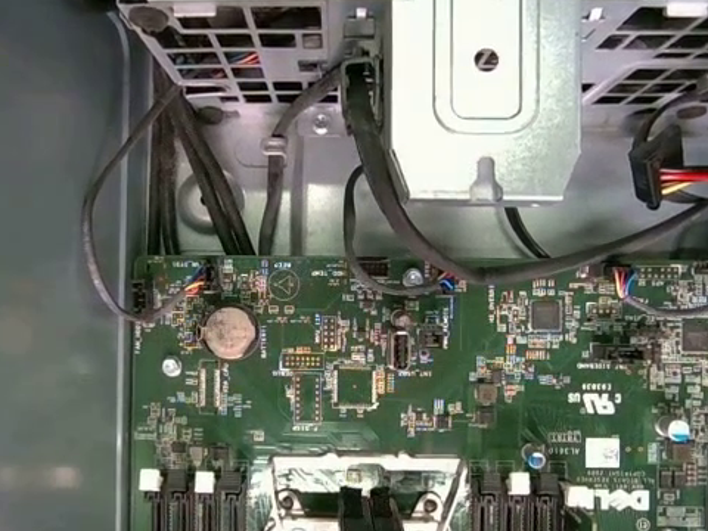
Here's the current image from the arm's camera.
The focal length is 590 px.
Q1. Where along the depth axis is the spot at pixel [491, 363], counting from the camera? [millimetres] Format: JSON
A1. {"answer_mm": 234}

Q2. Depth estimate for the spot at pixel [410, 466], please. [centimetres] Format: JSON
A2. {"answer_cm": 23.0}

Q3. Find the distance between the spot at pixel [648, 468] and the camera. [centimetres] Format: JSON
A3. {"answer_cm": 23.4}

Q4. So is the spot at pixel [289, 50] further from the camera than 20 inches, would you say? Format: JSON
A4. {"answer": false}

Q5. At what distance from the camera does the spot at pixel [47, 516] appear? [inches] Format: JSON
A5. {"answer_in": 6.5}

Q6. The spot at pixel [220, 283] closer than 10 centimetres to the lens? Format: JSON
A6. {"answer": false}

